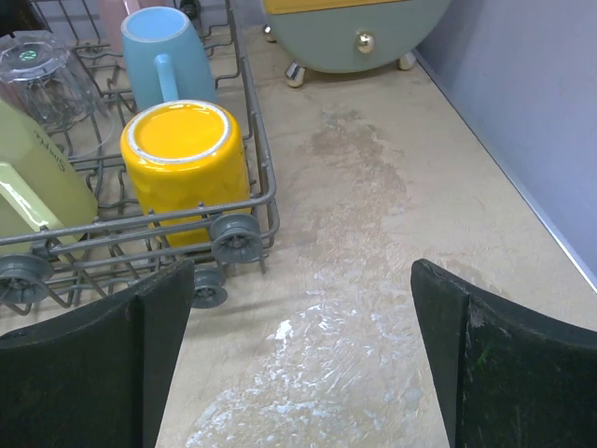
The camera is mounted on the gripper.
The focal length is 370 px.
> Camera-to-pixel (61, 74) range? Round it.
12 inches.
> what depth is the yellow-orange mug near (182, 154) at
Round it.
9 inches.
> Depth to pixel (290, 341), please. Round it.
10 inches.
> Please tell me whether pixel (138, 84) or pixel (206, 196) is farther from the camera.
Pixel (138, 84).
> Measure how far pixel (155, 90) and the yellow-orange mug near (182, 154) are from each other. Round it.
5 inches.
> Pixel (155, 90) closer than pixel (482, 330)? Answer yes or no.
No.
